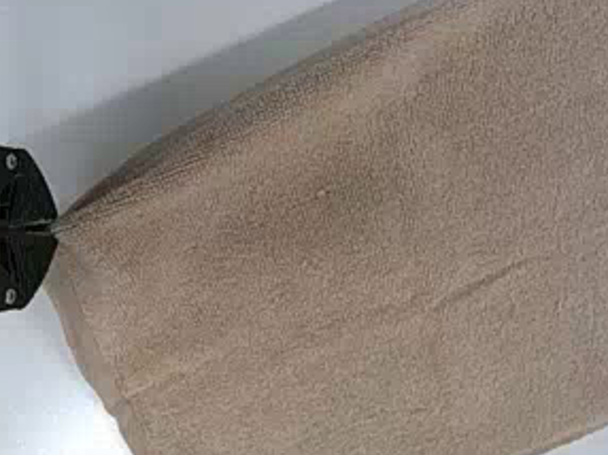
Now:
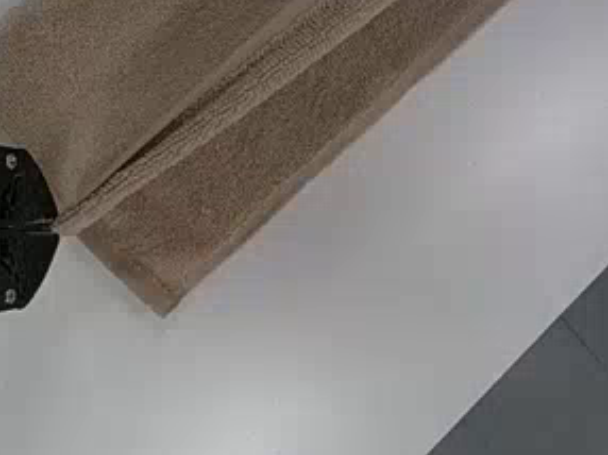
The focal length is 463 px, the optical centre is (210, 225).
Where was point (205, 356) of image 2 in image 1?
out of view
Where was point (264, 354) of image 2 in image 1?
out of view
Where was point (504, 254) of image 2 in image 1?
out of view
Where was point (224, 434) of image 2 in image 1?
out of view
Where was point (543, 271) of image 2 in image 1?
out of view
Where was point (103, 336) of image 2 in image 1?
out of view
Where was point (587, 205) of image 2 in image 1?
out of view
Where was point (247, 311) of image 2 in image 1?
out of view
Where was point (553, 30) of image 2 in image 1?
out of view
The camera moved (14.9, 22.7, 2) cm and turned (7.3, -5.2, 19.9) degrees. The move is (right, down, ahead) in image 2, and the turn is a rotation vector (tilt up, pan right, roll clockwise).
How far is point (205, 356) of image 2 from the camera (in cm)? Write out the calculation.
Match in image 1: out of view, so can't triangulate
Depth ≈ 27.6 cm
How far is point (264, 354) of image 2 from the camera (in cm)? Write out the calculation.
Match in image 1: out of view, so can't triangulate
Depth ≈ 28.1 cm
